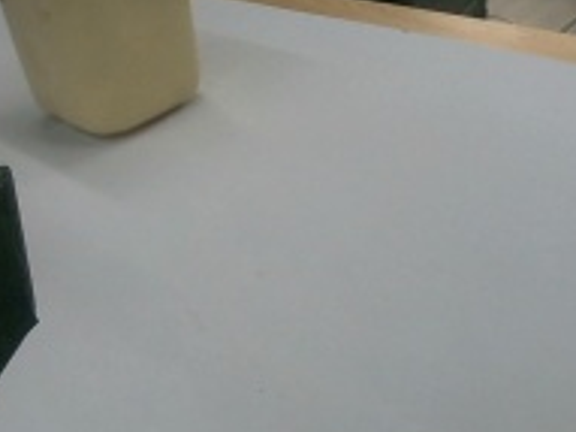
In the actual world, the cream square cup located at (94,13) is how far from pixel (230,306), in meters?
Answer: approx. 0.173m
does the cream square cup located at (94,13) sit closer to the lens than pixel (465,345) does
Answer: nope
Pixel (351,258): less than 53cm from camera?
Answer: yep
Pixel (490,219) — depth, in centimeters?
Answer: approx. 28.6cm
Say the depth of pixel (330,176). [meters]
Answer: approx. 0.327m
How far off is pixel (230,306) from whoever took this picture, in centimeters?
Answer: approx. 25.6cm
